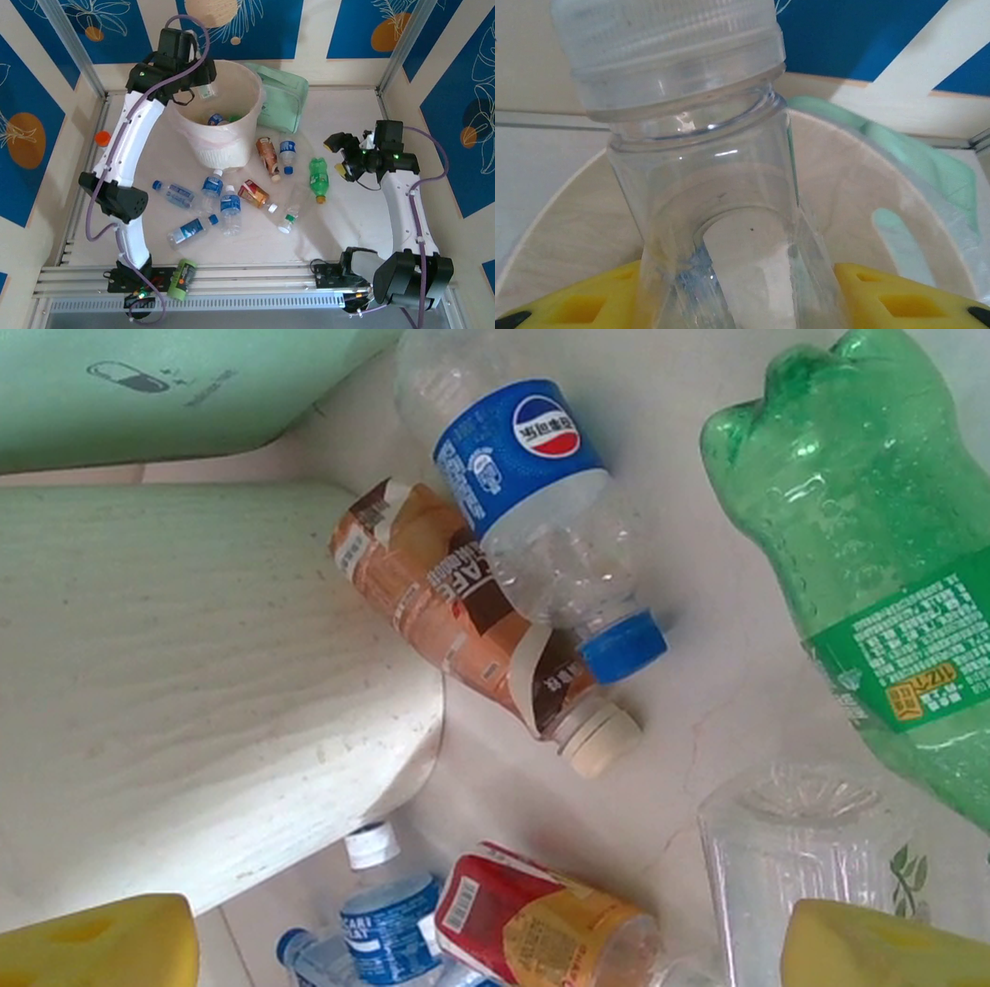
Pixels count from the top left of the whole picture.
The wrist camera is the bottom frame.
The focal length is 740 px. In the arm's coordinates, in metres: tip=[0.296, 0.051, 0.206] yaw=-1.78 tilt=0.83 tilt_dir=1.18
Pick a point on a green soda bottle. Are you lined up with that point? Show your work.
Green soda bottle: pixel (898, 574)
Where the gripper would land if it went straight down: (889, 684)
Offset right in the image ≈ -0.004 m
Offset up in the image ≈ 0.026 m
Image right, in the arm's axes = (cos(yaw), sin(yaw)) = (cos(-1.78), sin(-1.78)) = (-0.208, -0.978)
Image up, in the arm's axes = (-sin(yaw), cos(yaw)) = (0.978, -0.208)
Move = offset right × image right + offset up × image up = -0.004 × (-0.208, -0.978) + 0.026 × (0.978, -0.208) = (0.026, -0.001) m
New position = tip + move = (0.296, 0.051) + (0.026, -0.001) = (0.322, 0.050) m
Length of the move = √(0.026² + (-0.001)²) = 0.026 m
Lined up (within 0.02 m)? 0.026 ≥ 0.02, so no
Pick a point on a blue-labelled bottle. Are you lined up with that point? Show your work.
Blue-labelled bottle: pixel (531, 499)
Where the gripper would land if it went straight down: (889, 684)
Offset right in the image ≈ -0.132 m
Offset up in the image ≈ 0.032 m
Image right, in the arm's axes = (cos(yaw), sin(yaw)) = (cos(-1.78), sin(-1.78)) = (-0.208, -0.978)
Image up, in the arm's axes = (-sin(yaw), cos(yaw)) = (0.978, -0.208)
Move = offset right × image right + offset up × image up = -0.132 × (-0.208, -0.978) + 0.032 × (0.978, -0.208) = (0.059, 0.122) m
New position = tip + move = (0.296, 0.051) + (0.059, 0.122) = (0.355, 0.173) m
Length of the move = √(0.059² + 0.122²) = 0.136 m
Lined up (within 0.02 m)? 0.136 ≥ 0.02, so no
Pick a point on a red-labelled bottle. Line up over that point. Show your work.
Red-labelled bottle: pixel (540, 940)
Where the gripper would land if it went straight down: (889, 684)
Offset right in the image ≈ -0.121 m
Offset up in the image ≈ -0.156 m
Image right, in the arm's axes = (cos(yaw), sin(yaw)) = (cos(-1.78), sin(-1.78)) = (-0.208, -0.978)
Image up, in the arm's axes = (-sin(yaw), cos(yaw)) = (0.978, -0.208)
Move = offset right × image right + offset up × image up = -0.121 × (-0.208, -0.978) + (-0.156) × (0.978, -0.208) = (-0.127, 0.151) m
New position = tip + move = (0.296, 0.051) + (-0.127, 0.151) = (0.169, 0.202) m
Length of the move = √((-0.127)² + 0.151²) = 0.197 m
Lined up before moving (within 0.02 m)? 0.197 ≥ 0.02, so no
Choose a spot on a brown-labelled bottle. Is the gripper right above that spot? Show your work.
Brown-labelled bottle: pixel (465, 640)
Where the gripper would land if it went straight down: (889, 684)
Offset right in the image ≈ -0.171 m
Offset up in the image ≈ -0.030 m (as if seen from straight overhead; perspective puts the point's pixel above the landing spot)
Image right, in the arm's axes = (cos(yaw), sin(yaw)) = (cos(-1.78), sin(-1.78)) = (-0.208, -0.978)
Image up, in the arm's axes = (-sin(yaw), cos(yaw)) = (0.978, -0.208)
Move = offset right × image right + offset up × image up = -0.171 × (-0.208, -0.978) + (-0.030) × (0.978, -0.208) = (0.006, 0.173) m
New position = tip + move = (0.296, 0.051) + (0.006, 0.173) = (0.302, 0.224) m
Length of the move = √(0.006² + 0.173²) = 0.173 m
Lined up (within 0.02 m)? 0.173 ≥ 0.02, so no
